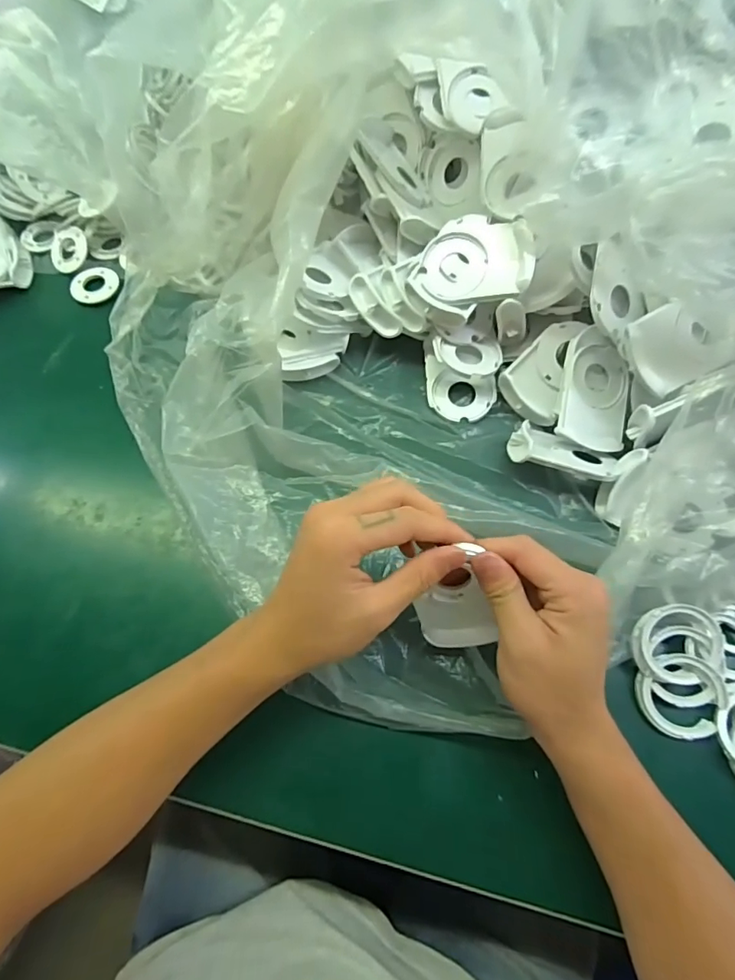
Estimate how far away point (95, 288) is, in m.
0.469
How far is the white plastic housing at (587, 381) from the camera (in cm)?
39.3
